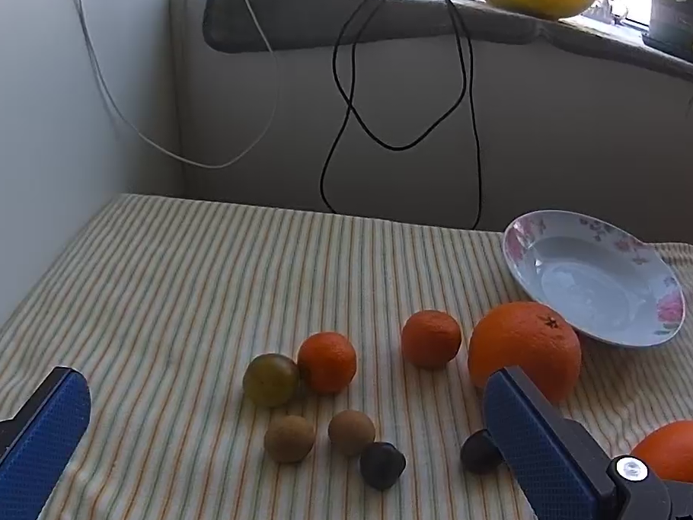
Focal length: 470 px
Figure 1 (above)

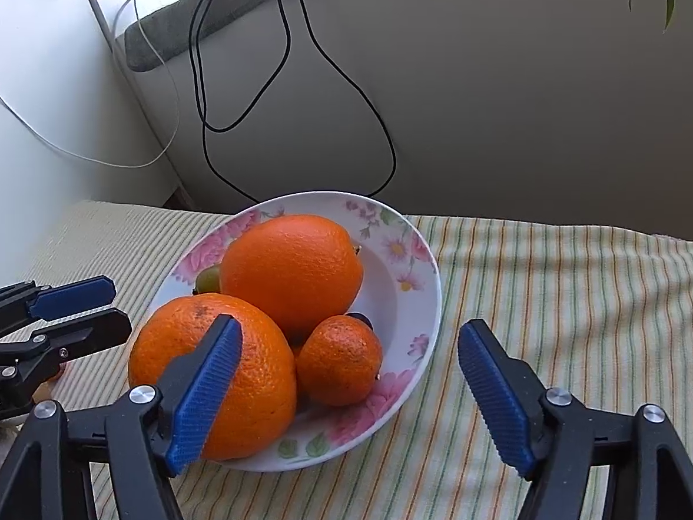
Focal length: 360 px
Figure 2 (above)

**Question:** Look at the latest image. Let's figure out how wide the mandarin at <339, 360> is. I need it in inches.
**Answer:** 1.3 inches.

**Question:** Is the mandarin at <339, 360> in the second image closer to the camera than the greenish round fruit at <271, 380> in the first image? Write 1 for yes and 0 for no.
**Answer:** 1

